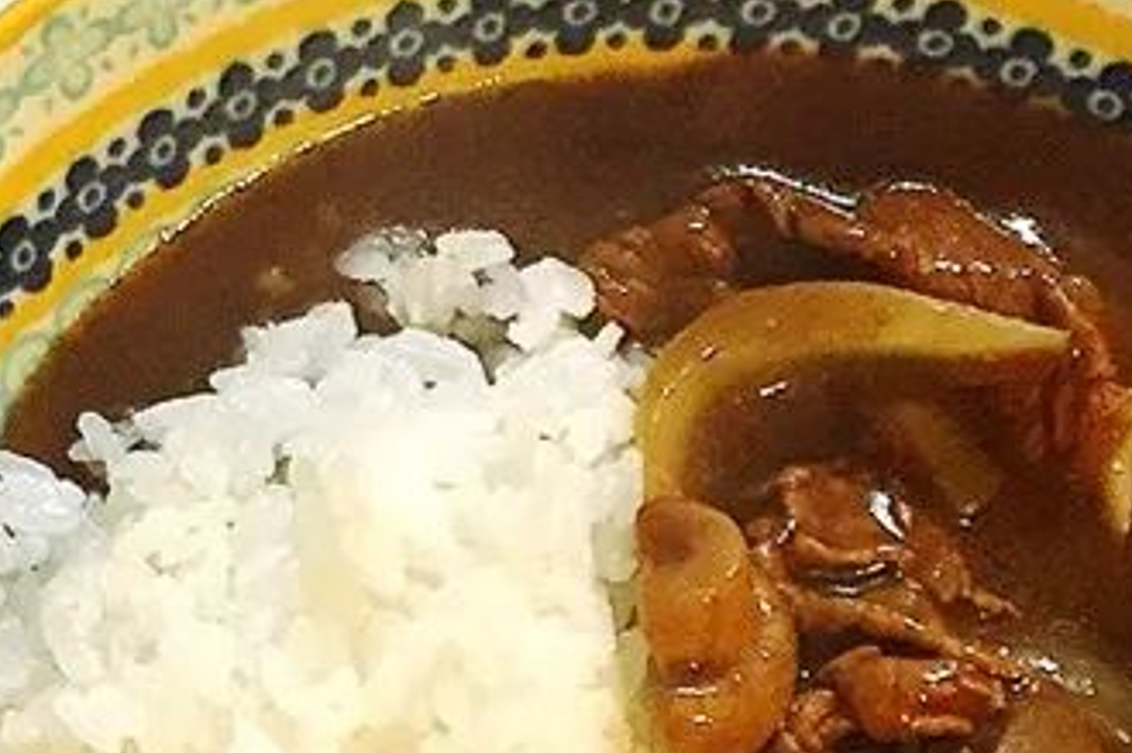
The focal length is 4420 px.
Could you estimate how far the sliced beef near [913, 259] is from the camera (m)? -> 0.471 m
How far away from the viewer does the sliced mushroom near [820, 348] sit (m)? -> 0.470 m
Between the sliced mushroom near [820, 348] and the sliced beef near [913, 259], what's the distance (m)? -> 0.014 m
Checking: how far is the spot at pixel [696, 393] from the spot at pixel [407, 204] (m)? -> 0.040 m
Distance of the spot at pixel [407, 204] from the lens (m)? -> 0.488 m
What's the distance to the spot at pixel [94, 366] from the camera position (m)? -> 0.486 m
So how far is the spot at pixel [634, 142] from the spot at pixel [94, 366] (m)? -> 0.064 m
